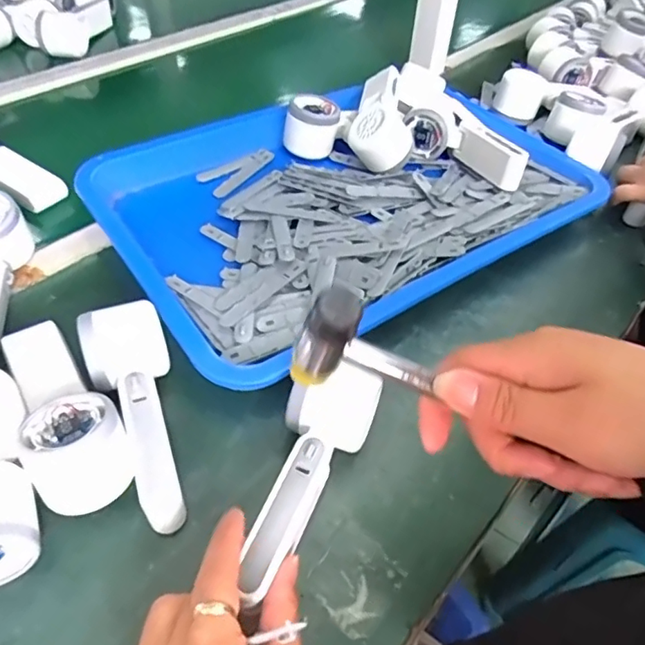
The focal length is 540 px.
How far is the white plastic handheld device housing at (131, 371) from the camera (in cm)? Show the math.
Opposite edges: (113, 305), (170, 535)
Real size ≈ 15.9 cm
Size in pixels = √((170 - 113)² + (535 - 305)²) = 237 px
Distance from the camera = focal length × real size / size in pixels = 540 × 15.9 / 237 = 36.2 cm
